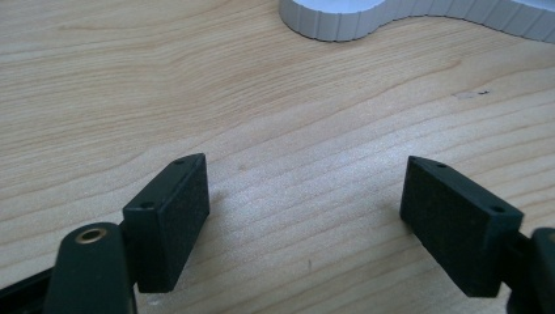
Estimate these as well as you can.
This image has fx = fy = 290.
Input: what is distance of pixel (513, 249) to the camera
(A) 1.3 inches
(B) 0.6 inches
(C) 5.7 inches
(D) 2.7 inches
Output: (D) 2.7 inches
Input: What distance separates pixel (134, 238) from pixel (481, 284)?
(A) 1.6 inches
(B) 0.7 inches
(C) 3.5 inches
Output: (C) 3.5 inches
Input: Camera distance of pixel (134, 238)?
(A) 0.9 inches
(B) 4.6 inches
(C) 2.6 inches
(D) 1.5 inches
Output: (C) 2.6 inches
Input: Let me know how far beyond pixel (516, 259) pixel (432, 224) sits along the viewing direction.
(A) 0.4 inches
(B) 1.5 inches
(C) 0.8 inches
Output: (C) 0.8 inches
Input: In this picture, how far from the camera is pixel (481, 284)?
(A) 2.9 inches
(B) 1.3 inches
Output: (A) 2.9 inches
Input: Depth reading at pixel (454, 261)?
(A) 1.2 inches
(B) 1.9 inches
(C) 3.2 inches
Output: (C) 3.2 inches
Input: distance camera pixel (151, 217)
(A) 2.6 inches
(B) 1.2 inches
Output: (A) 2.6 inches
